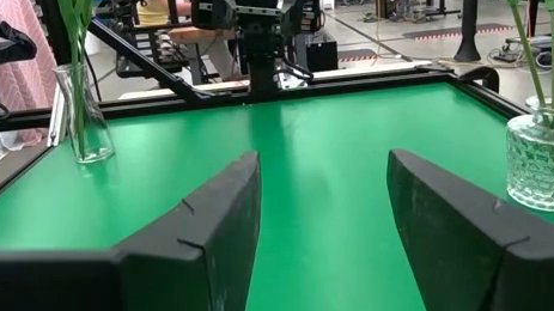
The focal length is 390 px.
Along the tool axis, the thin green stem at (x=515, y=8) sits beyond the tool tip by 26 cm.
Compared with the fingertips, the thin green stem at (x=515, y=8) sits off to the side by 20 cm to the right.
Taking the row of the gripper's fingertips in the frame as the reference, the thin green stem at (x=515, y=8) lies above it.
